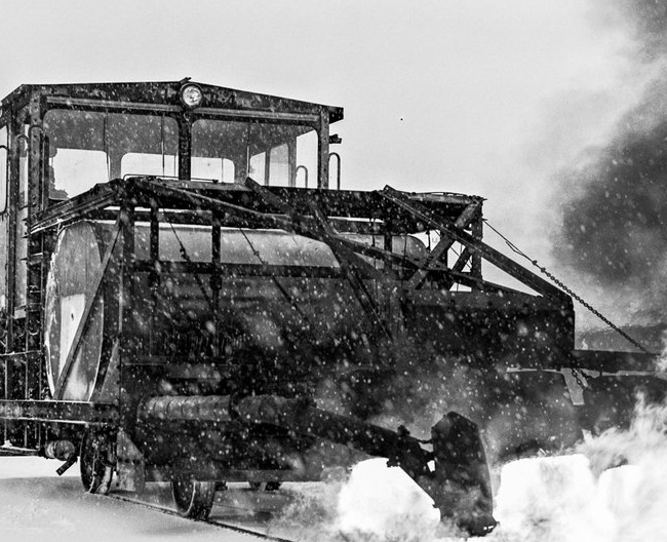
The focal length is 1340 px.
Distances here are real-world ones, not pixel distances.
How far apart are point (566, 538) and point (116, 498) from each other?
5462mm

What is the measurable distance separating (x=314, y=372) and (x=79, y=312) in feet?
6.98

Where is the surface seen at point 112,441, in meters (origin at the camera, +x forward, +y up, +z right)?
(9.41, -1.21, -1.57)

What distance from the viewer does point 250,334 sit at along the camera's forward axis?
29.8ft

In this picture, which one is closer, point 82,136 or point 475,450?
point 475,450

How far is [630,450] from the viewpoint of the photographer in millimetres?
7319

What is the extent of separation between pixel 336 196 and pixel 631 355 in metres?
2.15

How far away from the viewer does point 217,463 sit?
7653mm

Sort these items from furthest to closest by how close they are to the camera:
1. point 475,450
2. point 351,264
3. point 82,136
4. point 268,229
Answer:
point 82,136
point 268,229
point 351,264
point 475,450

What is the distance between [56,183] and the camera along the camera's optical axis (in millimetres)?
11067

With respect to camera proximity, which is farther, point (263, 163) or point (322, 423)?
point (263, 163)

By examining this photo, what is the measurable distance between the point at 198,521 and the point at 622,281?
3.44m

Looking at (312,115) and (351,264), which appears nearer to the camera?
(351,264)

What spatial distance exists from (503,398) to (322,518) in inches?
99.8

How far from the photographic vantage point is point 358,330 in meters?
9.17

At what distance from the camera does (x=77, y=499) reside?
11.2 m

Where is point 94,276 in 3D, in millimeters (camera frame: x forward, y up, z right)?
(9306, -39, -1664)

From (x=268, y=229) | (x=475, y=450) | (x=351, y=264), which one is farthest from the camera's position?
(x=268, y=229)

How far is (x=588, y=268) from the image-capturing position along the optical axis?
32.3ft

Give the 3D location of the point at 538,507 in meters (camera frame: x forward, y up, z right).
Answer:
(7.30, -1.30, 1.12)

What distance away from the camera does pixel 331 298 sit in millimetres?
9431

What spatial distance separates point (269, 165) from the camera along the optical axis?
11.6 metres

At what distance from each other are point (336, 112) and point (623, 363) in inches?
185
